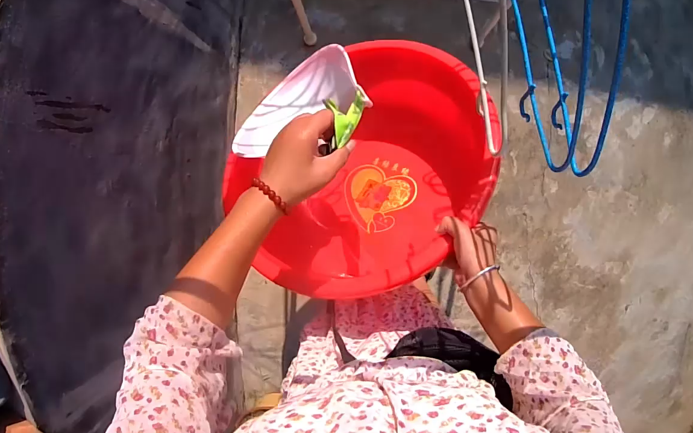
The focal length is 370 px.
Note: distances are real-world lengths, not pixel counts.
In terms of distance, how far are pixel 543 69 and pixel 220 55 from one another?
4.075ft

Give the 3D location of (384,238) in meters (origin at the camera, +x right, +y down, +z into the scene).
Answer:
(0.078, 0.046, 0.759)

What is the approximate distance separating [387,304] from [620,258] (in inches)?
50.99

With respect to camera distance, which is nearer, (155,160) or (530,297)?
(155,160)

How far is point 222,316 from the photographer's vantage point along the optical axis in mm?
365

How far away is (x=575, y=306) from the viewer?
4.629 ft

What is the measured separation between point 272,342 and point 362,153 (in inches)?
40.31

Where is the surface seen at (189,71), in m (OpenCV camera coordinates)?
(-0.437, -0.389, 0.908)

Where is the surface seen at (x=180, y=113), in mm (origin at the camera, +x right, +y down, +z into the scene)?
(-442, -263, 891)

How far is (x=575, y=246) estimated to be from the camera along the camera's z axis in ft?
4.438

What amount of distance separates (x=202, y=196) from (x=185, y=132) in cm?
23.8

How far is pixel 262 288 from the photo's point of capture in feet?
4.693

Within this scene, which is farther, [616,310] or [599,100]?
[616,310]

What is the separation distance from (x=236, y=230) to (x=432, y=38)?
1.199m

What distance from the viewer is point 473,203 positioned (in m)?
0.495

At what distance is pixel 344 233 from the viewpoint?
796mm

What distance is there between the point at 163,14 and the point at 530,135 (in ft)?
4.347

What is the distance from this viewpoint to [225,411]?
1.255 feet

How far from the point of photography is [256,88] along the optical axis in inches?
51.80

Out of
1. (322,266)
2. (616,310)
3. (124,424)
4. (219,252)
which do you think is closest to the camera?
(124,424)

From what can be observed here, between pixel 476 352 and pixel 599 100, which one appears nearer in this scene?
pixel 476 352

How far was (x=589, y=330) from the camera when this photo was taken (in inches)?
55.95

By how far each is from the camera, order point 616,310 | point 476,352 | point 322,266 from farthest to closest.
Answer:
point 616,310, point 322,266, point 476,352
